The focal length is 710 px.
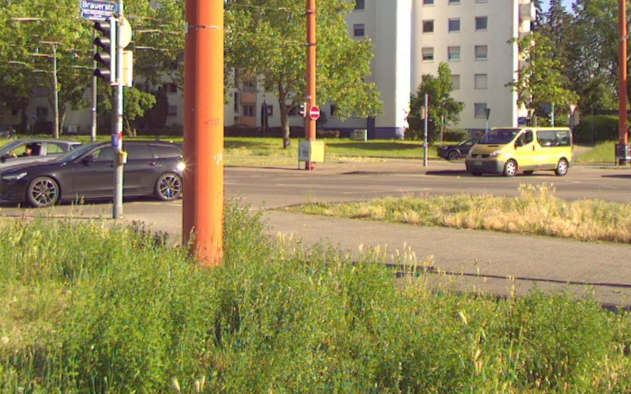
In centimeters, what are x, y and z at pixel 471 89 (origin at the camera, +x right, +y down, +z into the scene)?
(1540, -1038, 7221)

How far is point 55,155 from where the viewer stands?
52.6 feet

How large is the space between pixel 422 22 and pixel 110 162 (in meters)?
68.4

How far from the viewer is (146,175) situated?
53.5 feet

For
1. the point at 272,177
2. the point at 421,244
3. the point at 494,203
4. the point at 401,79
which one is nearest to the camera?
the point at 421,244

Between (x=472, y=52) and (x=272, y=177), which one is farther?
(x=472, y=52)

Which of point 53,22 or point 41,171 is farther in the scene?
point 53,22

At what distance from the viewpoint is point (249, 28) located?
5247 centimetres

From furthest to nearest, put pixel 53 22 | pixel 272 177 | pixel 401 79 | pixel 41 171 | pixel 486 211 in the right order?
pixel 401 79 > pixel 53 22 > pixel 272 177 > pixel 41 171 > pixel 486 211

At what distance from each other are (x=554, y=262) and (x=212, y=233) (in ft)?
12.9

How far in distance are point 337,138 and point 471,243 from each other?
5489cm

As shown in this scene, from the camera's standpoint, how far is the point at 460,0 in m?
71.8

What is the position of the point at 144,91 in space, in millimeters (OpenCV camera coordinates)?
(-18099, -10755, 73405)

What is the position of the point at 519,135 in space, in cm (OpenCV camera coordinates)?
(809, -245, 2943)

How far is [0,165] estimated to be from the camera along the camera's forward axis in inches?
704

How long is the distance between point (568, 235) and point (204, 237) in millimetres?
5894

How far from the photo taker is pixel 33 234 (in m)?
7.52

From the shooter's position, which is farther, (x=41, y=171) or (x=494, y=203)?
(x=41, y=171)

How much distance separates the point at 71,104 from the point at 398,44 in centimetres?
3444

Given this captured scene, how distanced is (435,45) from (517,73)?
1454cm

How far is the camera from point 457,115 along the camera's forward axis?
72.9 meters

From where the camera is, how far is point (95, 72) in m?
12.2

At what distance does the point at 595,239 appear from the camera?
10.4 m
